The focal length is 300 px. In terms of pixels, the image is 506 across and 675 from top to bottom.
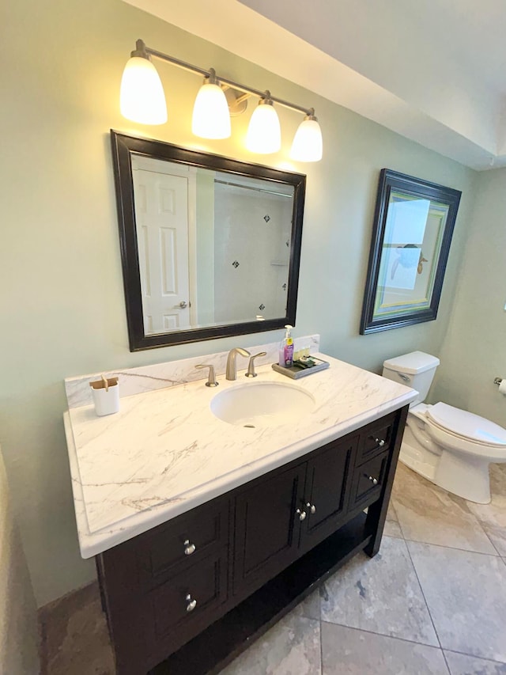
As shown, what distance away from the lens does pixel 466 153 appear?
1.83 metres

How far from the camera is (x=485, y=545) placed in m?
1.55

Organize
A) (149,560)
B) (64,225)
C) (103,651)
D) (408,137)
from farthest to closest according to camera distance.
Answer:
(408,137) → (103,651) → (64,225) → (149,560)

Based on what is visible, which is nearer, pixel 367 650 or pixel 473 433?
pixel 367 650

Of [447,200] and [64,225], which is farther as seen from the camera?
[447,200]

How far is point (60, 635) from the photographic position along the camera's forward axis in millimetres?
1119

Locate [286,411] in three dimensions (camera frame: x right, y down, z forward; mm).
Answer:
(143, 312, 1294)

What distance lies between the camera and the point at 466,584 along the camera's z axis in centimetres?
136

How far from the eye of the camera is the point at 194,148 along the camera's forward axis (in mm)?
1065

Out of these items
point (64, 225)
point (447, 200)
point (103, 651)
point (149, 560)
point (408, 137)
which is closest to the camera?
point (149, 560)

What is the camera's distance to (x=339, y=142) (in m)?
1.43

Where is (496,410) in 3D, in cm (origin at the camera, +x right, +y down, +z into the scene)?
(185, 55, 232)

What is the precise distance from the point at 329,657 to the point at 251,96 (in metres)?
2.06

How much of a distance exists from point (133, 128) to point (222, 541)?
1.26m

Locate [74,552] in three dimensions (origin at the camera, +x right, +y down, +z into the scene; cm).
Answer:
(-70, 85, 120)

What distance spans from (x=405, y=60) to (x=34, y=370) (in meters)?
1.79

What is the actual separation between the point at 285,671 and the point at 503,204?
2.84 m

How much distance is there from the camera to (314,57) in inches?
41.2

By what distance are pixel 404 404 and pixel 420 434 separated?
1.08 metres

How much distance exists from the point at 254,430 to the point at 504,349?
2.24 m

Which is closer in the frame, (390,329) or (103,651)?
(103,651)

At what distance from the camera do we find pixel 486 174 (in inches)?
85.1

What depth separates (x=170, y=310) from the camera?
117cm
